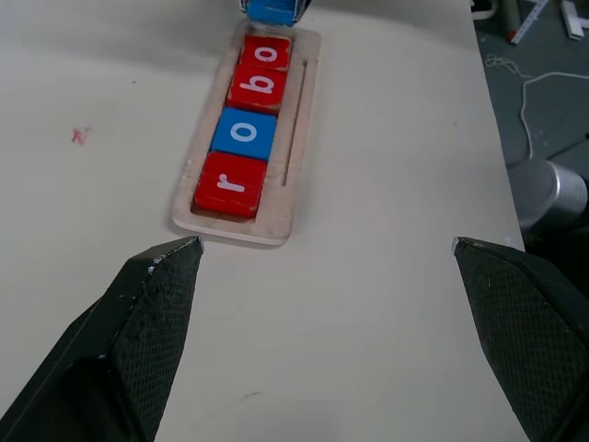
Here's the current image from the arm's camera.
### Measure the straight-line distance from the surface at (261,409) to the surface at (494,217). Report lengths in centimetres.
About 16.5 cm

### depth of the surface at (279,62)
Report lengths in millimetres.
About 229 mm

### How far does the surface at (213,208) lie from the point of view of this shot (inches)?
About 7.0 in

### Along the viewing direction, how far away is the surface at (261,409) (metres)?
About 0.146 m

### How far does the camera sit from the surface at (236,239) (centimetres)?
About 17.8 cm

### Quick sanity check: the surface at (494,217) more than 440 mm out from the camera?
No

